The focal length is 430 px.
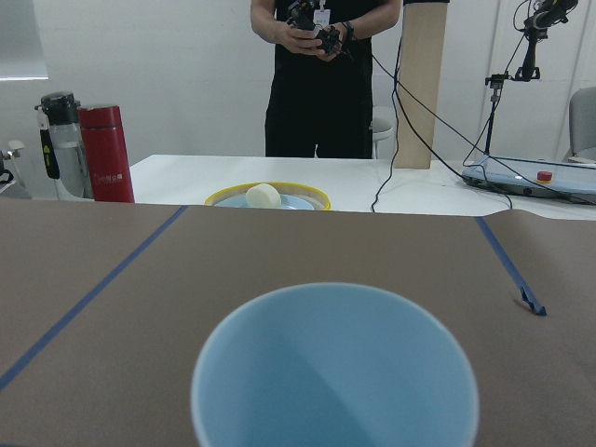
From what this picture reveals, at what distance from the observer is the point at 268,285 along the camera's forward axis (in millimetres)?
419

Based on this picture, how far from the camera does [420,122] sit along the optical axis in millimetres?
1093

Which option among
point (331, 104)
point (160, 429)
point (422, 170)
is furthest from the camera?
point (331, 104)

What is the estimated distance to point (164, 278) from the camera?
1.424 ft

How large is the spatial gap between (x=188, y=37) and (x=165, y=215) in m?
2.06

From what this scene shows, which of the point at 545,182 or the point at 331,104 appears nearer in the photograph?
the point at 545,182

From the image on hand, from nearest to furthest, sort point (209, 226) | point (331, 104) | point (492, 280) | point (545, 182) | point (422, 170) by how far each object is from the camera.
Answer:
1. point (492, 280)
2. point (209, 226)
3. point (545, 182)
4. point (422, 170)
5. point (331, 104)

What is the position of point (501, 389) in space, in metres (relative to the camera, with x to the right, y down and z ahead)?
(0.136, 0.110, 0.288)

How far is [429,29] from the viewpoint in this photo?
40.28 inches

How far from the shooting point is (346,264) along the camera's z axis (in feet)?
1.49

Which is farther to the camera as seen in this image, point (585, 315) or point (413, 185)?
point (413, 185)

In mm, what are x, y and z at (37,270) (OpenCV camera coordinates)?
(-275, 48, 456)

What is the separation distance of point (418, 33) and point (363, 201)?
44.1cm

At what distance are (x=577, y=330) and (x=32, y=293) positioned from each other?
484 millimetres

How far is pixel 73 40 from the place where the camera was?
2.40 metres

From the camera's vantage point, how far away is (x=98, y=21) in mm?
2352

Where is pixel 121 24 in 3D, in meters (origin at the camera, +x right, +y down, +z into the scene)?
(-0.960, -1.093, 2.348)

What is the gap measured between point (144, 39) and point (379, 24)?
1.52 meters

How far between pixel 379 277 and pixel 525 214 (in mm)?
258

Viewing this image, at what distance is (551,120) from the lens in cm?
232.8

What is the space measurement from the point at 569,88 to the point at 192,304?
252.8 centimetres

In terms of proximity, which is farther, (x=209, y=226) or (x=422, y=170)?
(x=422, y=170)

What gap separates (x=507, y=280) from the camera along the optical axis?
41.6cm
